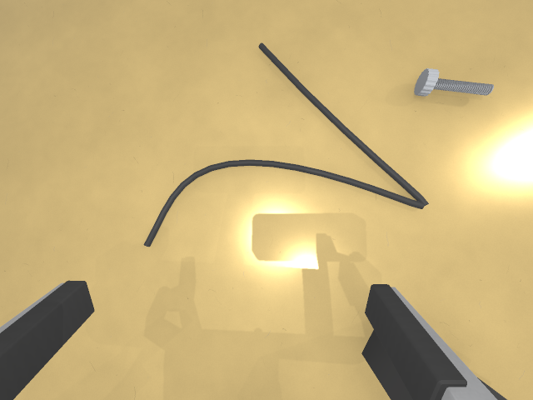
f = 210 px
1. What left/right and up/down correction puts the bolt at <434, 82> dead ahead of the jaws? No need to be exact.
I'd say 6 inches right and 4 inches up.
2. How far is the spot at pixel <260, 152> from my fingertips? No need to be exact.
The fingertips are 5 inches from the spot at pixel <260, 152>.
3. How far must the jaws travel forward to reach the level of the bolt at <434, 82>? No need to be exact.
5 inches in the pointing direction.
